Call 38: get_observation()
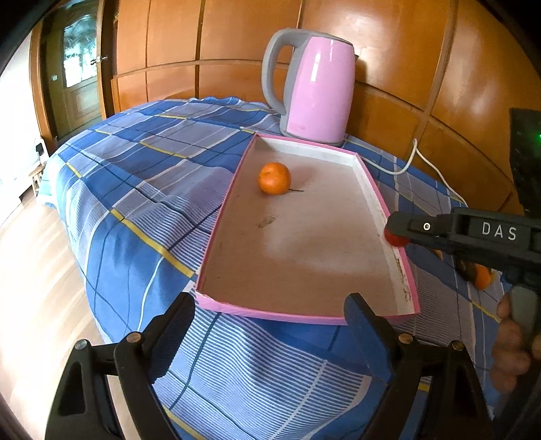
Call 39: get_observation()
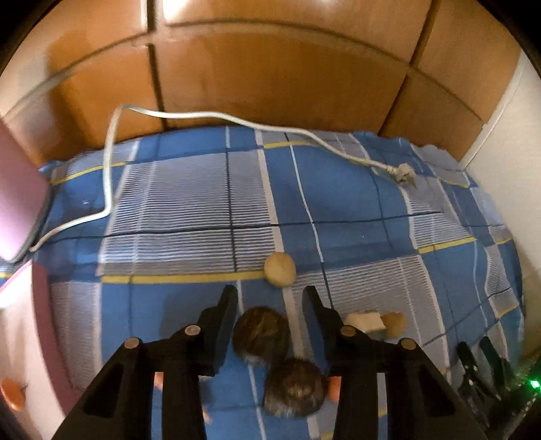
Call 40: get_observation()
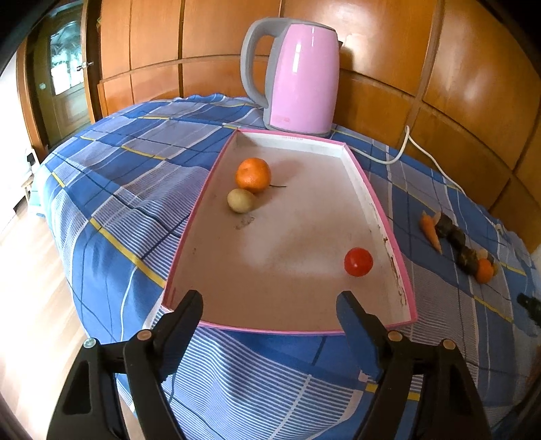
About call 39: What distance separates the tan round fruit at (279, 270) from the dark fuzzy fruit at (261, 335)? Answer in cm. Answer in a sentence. The distance separating the tan round fruit at (279, 270) and the dark fuzzy fruit at (261, 335) is roughly 5.3 cm.
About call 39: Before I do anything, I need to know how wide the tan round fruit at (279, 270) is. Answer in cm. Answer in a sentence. The real width of the tan round fruit at (279, 270) is roughly 2.6 cm.
